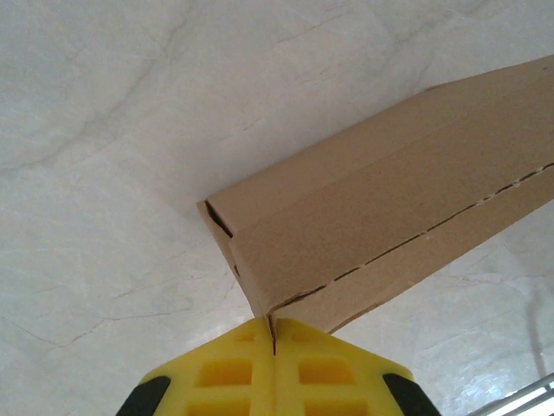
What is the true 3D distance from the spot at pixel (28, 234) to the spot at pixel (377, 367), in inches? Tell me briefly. Going straight from the spot at pixel (28, 234) to the spot at pixel (377, 367) covers 9.6 in.
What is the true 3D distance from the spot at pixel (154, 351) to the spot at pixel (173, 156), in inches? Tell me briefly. Going straight from the spot at pixel (154, 351) to the spot at pixel (173, 156) covers 5.8 in.
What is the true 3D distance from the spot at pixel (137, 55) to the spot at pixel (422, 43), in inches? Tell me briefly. Going straight from the spot at pixel (137, 55) to the spot at pixel (422, 43) covers 8.4 in.
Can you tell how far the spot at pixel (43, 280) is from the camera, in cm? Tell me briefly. The depth of the spot at pixel (43, 280) is 23.1 cm.
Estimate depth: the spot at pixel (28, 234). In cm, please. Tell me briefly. The range from the camera to the spot at pixel (28, 234) is 22.5 cm.
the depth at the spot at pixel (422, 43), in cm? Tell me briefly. The camera is separated from the spot at pixel (422, 43) by 26.6 cm.
